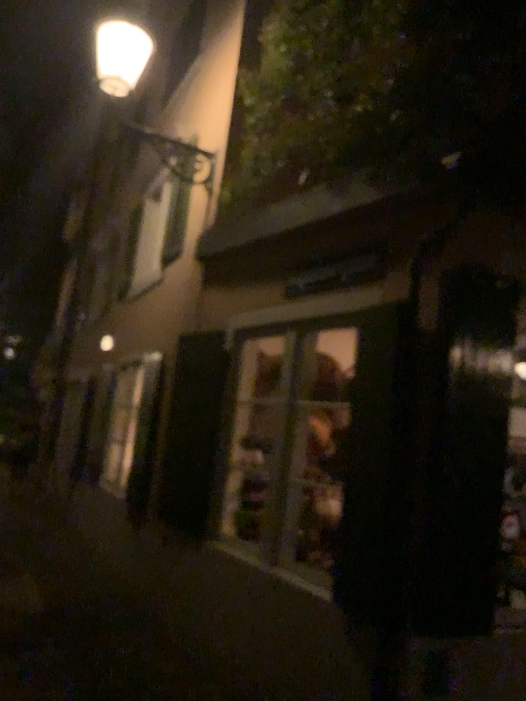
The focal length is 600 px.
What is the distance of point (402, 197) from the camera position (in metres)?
3.18

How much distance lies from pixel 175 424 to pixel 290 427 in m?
1.34

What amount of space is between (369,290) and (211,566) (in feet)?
7.20

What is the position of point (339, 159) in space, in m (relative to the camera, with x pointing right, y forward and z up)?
(0.39, 2.97, 0.92)

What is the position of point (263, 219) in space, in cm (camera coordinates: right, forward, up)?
(1, 412, 86)

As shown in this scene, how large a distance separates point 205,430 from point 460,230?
2.35 metres

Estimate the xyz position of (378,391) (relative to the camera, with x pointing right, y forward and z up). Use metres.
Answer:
(0.58, 2.96, -0.24)

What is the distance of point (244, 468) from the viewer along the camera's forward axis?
14.4 ft

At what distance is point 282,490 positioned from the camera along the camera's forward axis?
3.74 m

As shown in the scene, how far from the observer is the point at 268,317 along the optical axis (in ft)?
13.5

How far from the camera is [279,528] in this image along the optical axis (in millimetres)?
3732

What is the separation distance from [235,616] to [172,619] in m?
0.86

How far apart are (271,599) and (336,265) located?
6.57ft

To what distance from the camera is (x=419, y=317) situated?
295cm

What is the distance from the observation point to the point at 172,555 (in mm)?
4520

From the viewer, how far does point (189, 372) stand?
472 cm

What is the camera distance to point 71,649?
13.2 feet

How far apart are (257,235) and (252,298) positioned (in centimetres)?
45
